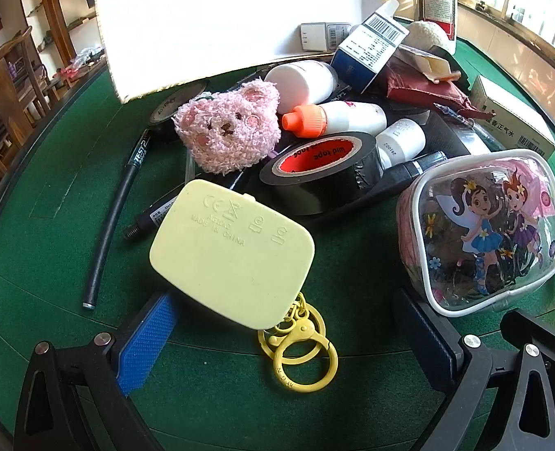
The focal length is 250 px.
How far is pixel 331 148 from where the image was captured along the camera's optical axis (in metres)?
0.122

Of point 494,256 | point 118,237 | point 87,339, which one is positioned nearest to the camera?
point 494,256

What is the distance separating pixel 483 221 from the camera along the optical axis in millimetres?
80

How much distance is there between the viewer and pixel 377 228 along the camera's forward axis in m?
0.128

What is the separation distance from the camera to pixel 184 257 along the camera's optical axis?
89mm

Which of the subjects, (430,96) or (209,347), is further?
(430,96)

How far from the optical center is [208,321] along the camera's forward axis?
107 millimetres

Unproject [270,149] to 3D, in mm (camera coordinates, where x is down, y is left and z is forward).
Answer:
(-38, 3, 121)

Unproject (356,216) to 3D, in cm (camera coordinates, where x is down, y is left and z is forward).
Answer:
(-0.5, -4.2, 13.2)

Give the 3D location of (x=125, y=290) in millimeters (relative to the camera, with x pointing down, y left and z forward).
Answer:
(35, 82, 114)

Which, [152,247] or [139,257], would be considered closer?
[152,247]

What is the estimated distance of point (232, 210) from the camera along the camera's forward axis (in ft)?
0.296

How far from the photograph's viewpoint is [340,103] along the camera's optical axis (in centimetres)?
13.4

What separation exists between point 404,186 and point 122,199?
168 millimetres

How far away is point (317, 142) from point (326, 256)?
2.30 inches

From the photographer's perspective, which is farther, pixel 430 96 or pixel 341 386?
pixel 430 96

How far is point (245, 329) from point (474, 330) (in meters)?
0.119

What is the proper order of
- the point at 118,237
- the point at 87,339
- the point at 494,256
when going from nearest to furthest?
1. the point at 494,256
2. the point at 87,339
3. the point at 118,237

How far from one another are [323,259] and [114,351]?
0.099 metres

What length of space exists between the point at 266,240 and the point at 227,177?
4.7 cm

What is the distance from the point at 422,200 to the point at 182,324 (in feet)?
0.392

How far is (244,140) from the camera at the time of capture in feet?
0.372

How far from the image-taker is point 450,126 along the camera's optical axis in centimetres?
13.3
